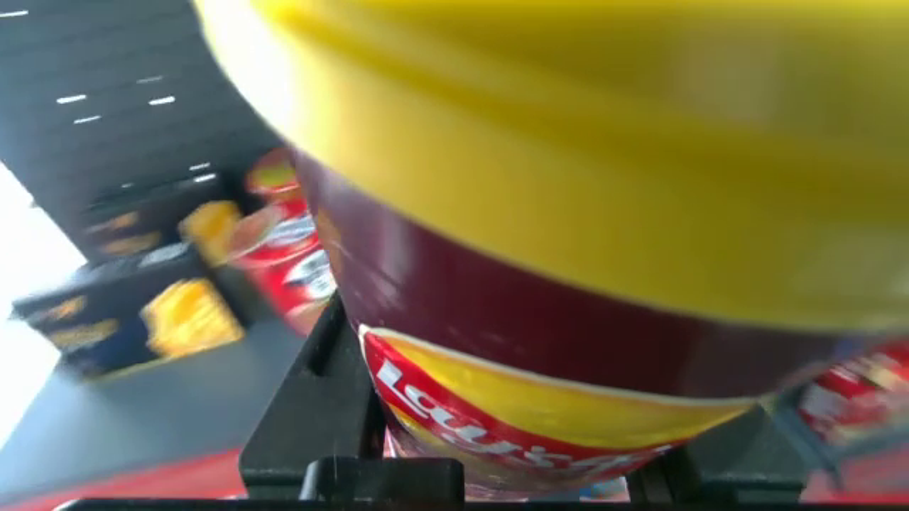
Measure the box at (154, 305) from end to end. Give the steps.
Actual span ≈ 14.8 cm
Edges: (44, 335), (217, 289)
Apparent span = √((217 - 44)² + (335 - 289)²) = 179 px
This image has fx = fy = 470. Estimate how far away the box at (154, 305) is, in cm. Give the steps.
Distance = focal length × actual span / apparent span = 470 × 14.8 / 179 = 38.9 cm
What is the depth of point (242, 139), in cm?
50.2
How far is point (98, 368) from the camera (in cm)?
43.2
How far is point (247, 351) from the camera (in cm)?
43.6
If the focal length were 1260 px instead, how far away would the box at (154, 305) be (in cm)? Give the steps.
Distance = focal length × actual span / apparent span = 1260 × 14.8 / 179 = 104.2 cm
